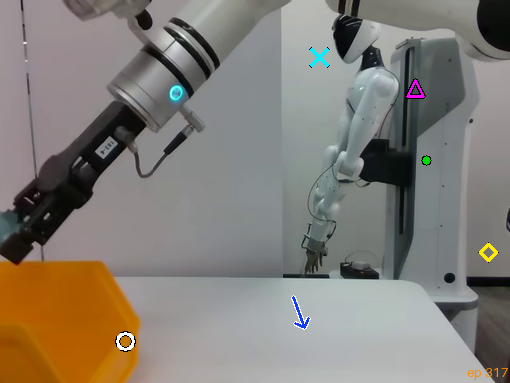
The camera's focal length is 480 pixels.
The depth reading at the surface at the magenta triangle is 1.90 m.
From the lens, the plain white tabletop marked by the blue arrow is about 0.59 m away.
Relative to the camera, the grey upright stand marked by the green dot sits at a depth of 1.92 m.
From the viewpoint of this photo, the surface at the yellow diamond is 2.75 m away.
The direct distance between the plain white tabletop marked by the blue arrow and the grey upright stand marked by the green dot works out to 1.50 m.
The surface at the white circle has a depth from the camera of 0.43 m.
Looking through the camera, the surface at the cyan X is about 2.23 m away.
